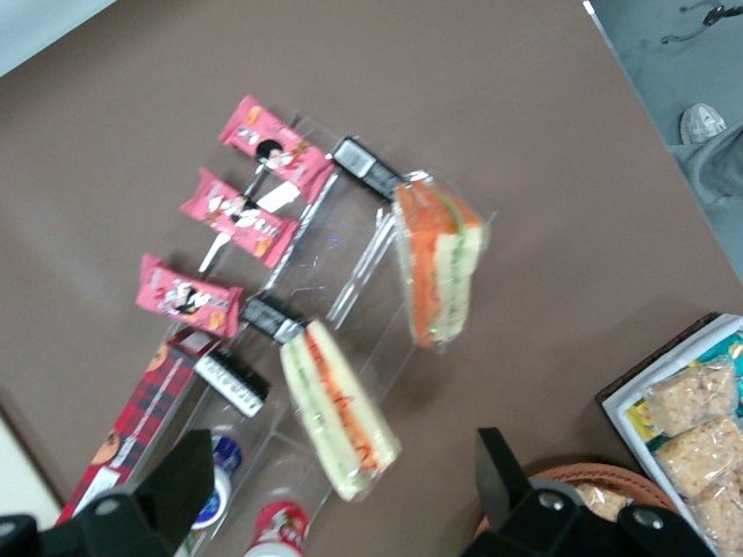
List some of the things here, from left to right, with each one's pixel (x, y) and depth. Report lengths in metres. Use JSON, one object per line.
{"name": "red plaid box", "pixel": [158, 393], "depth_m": 0.452}
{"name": "pink snack packet", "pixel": [210, 308], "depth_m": 0.493}
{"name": "pink snack packet", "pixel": [252, 129], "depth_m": 0.479}
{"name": "pink snack packet", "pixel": [265, 236], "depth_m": 0.490}
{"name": "clear plastic tray", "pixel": [340, 267], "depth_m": 0.563}
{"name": "wrapped sandwich", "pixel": [354, 443], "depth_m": 0.337}
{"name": "wrapped sandwich", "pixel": [441, 240], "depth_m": 0.317}
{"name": "brown wicker basket", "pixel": [642, 491], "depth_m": 0.566}

